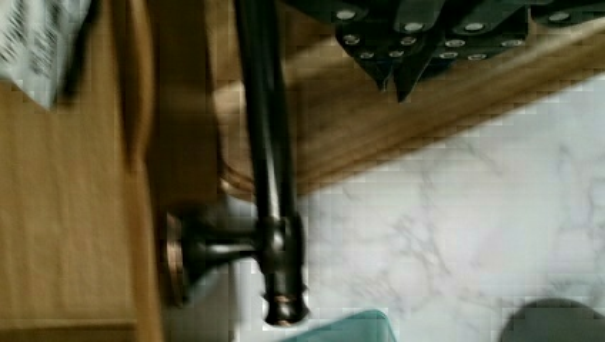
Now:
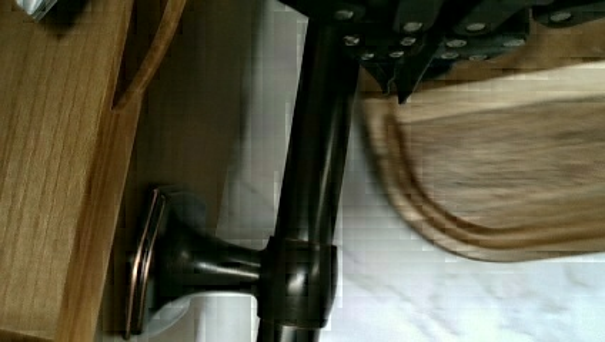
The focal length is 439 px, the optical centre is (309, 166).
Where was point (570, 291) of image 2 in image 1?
[351, 206]
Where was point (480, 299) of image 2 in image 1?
hidden
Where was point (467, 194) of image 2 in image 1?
hidden
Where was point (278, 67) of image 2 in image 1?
hidden
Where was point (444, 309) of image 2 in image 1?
hidden
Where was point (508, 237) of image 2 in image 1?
hidden
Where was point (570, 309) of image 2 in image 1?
[353, 219]
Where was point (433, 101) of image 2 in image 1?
[221, 98]
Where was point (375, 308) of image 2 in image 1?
hidden
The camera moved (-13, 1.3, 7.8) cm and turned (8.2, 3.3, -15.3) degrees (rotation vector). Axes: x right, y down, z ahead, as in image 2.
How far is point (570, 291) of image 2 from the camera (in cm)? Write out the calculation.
Match in image 1: (351, 206)
Lens distortion: small
With the camera's turn undone = (351, 206) rotated by (-8.2, -3.3, 15.3) degrees = (306, 276)
Parallax in x = 306 - 570 = -264 px
Pixels from centre = 306 - 309 = -3 px
Depth = (focal length × move right - pixels from centre × move ahead) / parallax = (439 × (-13) - (-3) × 7.8) / (-264) = (-5707 - (-23.4)) / (-264) = -5683.6 / (-264) = 21.5 cm
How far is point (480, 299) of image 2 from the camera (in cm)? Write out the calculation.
Match in image 1: hidden, so can't triangulate
Estimated depth ≈ 22.0 cm
